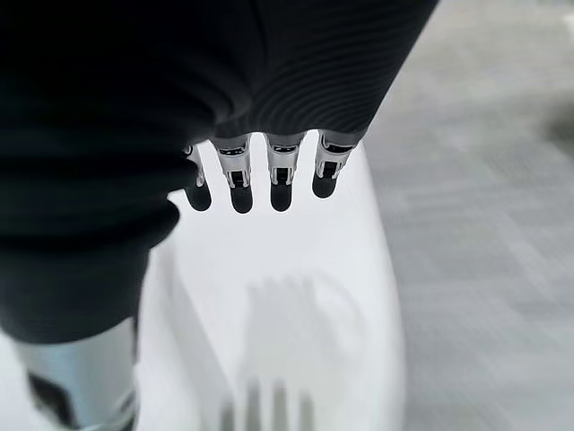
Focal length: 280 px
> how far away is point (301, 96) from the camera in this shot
7.2cm
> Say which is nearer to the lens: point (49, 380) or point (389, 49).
Point (389, 49)
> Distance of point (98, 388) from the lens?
10.1cm
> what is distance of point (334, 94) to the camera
7.3cm
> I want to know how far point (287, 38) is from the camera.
5.5cm
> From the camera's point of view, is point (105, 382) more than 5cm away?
Yes
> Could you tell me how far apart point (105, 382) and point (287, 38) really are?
12.2cm
